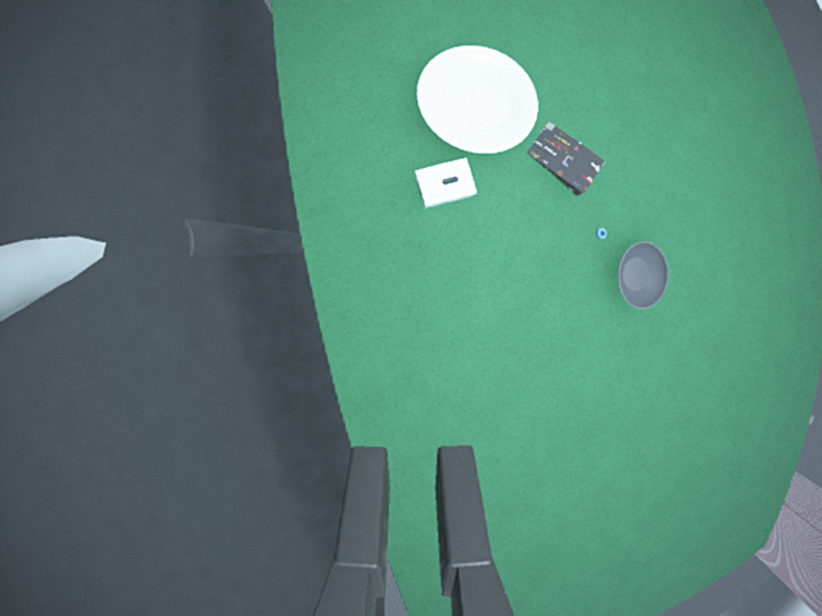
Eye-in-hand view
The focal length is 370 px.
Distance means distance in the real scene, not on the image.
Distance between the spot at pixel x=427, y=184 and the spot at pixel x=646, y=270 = 338 mm
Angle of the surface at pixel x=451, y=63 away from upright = 66°
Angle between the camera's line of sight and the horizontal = 81°
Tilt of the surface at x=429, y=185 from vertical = 89°
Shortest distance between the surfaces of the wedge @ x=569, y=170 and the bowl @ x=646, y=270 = 97 mm
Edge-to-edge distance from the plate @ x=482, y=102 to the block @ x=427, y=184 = 14 mm
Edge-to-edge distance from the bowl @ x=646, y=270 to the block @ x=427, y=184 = 216 mm
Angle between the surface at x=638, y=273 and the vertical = 90°
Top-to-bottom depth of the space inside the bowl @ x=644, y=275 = 21 mm
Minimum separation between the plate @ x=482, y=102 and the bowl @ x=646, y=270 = 201 mm
